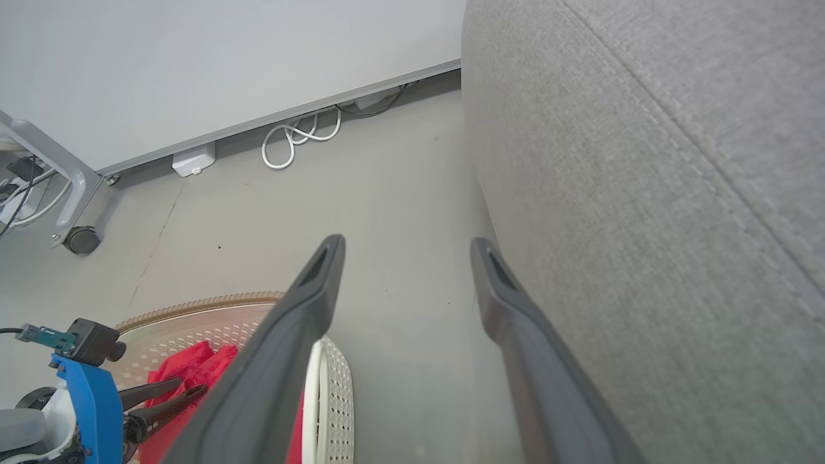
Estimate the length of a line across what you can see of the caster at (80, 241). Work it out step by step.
Real size: about 6.6 cm
Edge pixels: (73, 252), (92, 227)
Size in pixels = sqrt((92 - 73)^2 + (252 - 227)^2) = 31 px
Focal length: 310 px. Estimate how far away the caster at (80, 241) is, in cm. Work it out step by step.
Distance = focal length * real size / size in pixels = 310 * 6.6 / 31 = 66.0 cm
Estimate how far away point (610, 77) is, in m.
0.132
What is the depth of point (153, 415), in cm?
27.5
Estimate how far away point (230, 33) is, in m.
0.537
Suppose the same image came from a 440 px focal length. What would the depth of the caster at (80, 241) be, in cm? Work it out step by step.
Distance = focal length * real size / size in pixels = 440 * 6.6 / 31 = 93.7 cm
